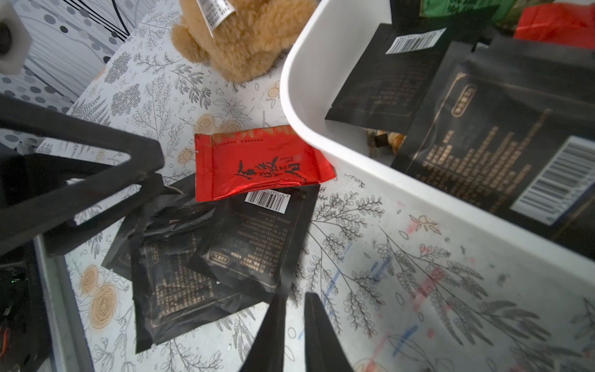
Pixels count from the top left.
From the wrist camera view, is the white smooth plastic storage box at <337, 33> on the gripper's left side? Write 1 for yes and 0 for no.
0
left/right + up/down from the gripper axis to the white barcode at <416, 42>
Right 83 millimetres; up 107 millimetres
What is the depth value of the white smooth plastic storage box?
Approx. 150 millimetres
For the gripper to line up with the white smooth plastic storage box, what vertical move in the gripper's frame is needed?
Up 113 millimetres
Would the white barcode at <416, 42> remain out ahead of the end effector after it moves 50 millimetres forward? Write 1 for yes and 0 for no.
1
